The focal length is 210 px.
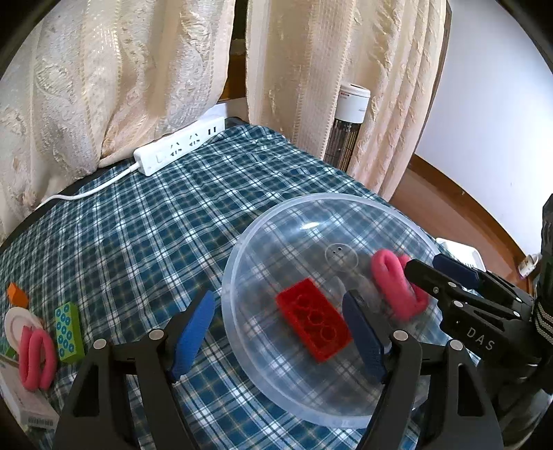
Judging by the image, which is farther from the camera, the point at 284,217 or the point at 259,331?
the point at 284,217

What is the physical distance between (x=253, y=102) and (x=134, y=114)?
27.0cm

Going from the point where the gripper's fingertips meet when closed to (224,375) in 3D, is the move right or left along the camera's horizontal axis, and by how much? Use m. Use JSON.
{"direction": "left", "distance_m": 0.041}

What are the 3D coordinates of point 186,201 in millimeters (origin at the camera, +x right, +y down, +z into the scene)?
(-119, -44, 259)

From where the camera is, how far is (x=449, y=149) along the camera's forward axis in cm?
161.3

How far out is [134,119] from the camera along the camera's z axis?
0.942 feet

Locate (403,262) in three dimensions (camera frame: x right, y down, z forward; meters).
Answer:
(0.135, 0.030, 0.198)

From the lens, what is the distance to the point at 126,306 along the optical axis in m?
0.159

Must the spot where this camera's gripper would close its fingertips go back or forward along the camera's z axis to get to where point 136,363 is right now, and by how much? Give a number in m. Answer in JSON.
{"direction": "back", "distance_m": 0.077}

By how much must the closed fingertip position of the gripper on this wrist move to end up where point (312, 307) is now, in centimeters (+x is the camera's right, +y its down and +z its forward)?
(2.8, 2.2, 2.7)

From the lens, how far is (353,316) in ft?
0.307

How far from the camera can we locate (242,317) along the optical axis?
0.168m

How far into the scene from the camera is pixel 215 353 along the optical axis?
147mm

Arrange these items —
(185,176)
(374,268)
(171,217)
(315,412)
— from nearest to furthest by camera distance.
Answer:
(315,412), (374,268), (171,217), (185,176)

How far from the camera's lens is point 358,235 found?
242 millimetres

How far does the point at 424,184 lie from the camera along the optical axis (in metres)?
1.886

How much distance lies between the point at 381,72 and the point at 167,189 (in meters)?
0.755

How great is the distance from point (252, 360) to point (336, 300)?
0.327 ft

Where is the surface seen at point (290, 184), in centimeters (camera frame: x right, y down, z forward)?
(1.9, -7.0, 29.5)

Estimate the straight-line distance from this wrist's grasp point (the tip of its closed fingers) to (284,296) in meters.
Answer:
0.037

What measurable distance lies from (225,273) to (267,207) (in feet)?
0.391

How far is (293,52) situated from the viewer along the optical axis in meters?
0.341

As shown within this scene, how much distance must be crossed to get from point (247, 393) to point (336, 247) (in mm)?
170

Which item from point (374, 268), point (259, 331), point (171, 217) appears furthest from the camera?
point (171, 217)

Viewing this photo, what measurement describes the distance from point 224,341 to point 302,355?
0.212ft

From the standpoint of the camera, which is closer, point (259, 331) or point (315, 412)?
point (315, 412)

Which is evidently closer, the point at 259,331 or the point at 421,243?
the point at 259,331
